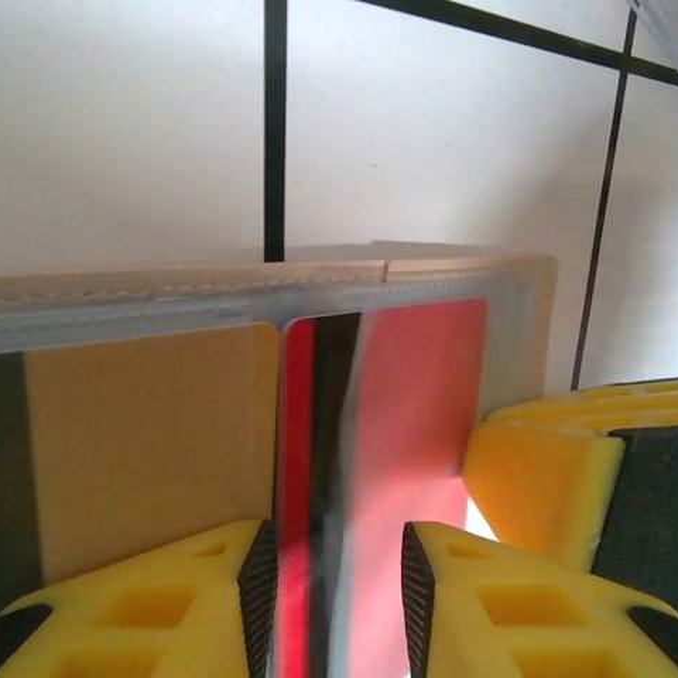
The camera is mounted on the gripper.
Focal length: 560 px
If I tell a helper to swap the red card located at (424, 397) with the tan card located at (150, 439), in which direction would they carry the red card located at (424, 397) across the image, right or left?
left
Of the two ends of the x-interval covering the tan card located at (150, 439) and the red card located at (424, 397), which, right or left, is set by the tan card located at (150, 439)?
left
